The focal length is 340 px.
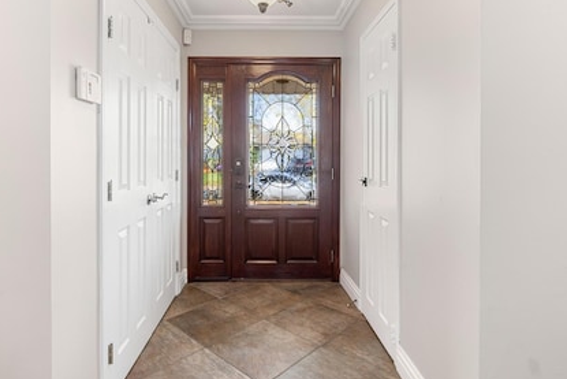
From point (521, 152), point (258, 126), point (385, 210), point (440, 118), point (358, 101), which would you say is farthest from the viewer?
point (258, 126)

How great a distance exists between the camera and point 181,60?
2957mm

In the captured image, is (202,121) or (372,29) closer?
(372,29)

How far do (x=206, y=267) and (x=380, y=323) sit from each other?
1647 millimetres

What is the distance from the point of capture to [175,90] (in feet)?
9.29

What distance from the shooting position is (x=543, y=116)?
1239 mm

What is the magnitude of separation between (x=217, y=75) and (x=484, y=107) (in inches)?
95.4

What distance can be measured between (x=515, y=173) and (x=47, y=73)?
167 cm

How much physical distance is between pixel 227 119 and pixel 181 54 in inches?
28.4

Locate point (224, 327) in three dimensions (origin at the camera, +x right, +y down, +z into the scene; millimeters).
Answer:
(-421, 948, 2499)

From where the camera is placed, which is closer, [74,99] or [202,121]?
[74,99]

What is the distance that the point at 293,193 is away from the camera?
130 inches

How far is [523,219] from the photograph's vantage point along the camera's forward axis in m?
1.28

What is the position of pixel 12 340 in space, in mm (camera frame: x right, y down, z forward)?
(-955, 521, 1227)

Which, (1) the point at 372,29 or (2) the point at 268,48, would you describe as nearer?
(1) the point at 372,29

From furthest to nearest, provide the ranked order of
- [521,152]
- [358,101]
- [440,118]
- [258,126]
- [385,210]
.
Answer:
[258,126] > [358,101] > [385,210] > [440,118] > [521,152]

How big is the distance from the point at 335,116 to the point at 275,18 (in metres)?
1.05

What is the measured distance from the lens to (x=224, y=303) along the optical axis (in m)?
2.88

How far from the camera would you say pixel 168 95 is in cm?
264

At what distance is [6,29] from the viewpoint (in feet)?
3.57

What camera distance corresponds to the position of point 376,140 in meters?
2.33

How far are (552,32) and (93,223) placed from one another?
1945 mm

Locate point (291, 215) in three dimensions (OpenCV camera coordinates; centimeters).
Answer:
(7, 23, 331)
